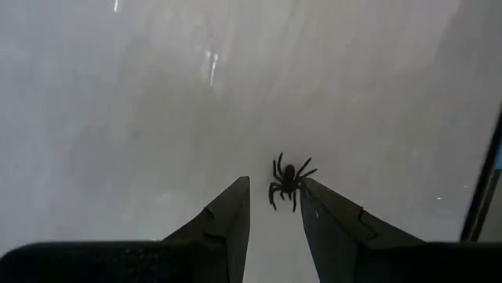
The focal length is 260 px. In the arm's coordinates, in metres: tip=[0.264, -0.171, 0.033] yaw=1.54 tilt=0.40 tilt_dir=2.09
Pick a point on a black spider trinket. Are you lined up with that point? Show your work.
Black spider trinket: at (288, 182)
Spot straight below the gripper: (249, 169)
Error right in the image: about 0.024 m
Error up in the image: about -0.009 m
Image right, in the arm's axes = (cos(yaw), sin(yaw)) = (cos(1.54), sin(1.54)) = (0.031, 1.000)
Image up, in the arm's axes = (-sin(yaw), cos(yaw)) = (-1.000, 0.031)
Move = error right * image right + error up * image up = 0.024 * (0.031, 1.000) + (-0.009) * (-1.000, 0.031) = (0.010, 0.024) m
Target = tip + move = (0.264, -0.171) + (0.010, 0.024) = (0.274, -0.147) m
Distance to move = sqrt(0.010^2 + 0.024^2) = 0.026 m
Lined up (within 0.02 m)? 0.026 >= 0.02, so no
